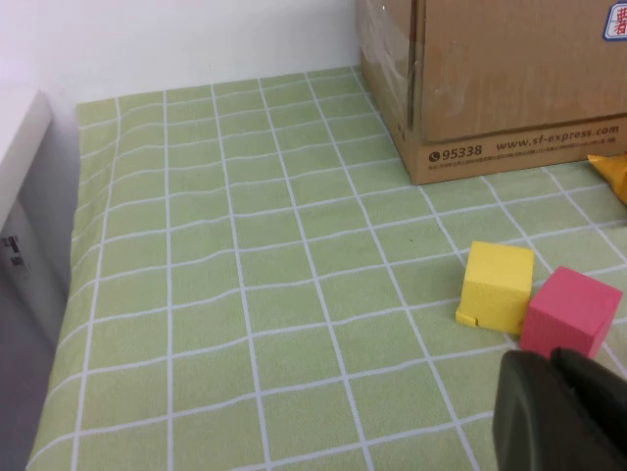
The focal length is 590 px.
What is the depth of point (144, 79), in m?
0.619
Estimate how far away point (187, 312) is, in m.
0.385
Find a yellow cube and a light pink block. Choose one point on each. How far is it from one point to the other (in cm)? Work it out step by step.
Yellow cube: at (500, 270), depth: about 34.3 cm
Light pink block: at (571, 313), depth: about 31.2 cm
Difference in the image plane: about 3.4 cm
Depth difference = 34.3 - 31.2 = 3.1 cm
Straight-line distance = sqrt(difference in the image plane^2 + depth difference^2) = sqrt(3.4^2 + 3.1^2) = 4.6 cm
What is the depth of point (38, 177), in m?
0.682
